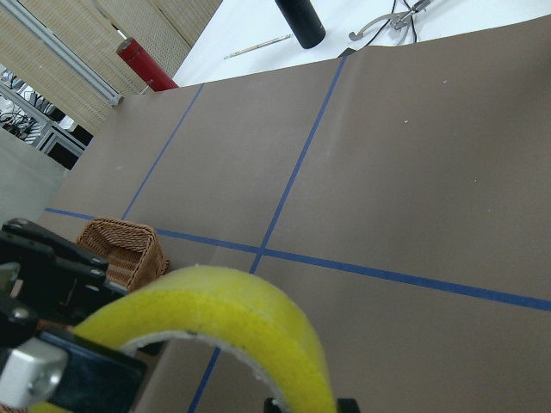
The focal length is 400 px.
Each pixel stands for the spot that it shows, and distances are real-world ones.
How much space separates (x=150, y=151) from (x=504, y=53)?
73.7 cm

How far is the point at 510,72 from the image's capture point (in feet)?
1.690

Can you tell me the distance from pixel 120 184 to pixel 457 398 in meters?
0.813

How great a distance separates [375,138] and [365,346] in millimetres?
296

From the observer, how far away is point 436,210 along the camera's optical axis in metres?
0.470

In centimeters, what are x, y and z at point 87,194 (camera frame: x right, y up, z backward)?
(-47.6, 2.6, -100.4)

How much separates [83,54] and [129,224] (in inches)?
45.41

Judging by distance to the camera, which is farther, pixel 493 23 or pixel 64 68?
pixel 64 68

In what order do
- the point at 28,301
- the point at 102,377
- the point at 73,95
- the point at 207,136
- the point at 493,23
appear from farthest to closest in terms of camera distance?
the point at 73,95 > the point at 207,136 > the point at 493,23 > the point at 28,301 > the point at 102,377

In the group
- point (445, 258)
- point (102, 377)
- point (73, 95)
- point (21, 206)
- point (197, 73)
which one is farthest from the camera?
point (73, 95)

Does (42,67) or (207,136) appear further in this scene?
(42,67)

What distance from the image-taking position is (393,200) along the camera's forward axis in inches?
20.05

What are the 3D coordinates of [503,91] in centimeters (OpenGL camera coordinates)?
(29.1, 14.5, -50.6)

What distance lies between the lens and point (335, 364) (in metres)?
0.437

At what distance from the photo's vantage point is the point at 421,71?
0.604 meters

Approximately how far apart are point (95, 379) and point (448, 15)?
2.872 feet

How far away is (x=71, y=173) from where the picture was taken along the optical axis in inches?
44.86

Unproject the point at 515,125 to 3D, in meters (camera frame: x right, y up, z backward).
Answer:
(0.286, 0.095, -0.473)

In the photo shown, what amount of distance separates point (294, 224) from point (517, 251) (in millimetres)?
280

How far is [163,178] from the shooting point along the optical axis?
0.847 m

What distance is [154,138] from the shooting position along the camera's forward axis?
968 millimetres

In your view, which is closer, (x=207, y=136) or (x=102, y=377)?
(x=102, y=377)

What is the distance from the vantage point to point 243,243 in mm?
613
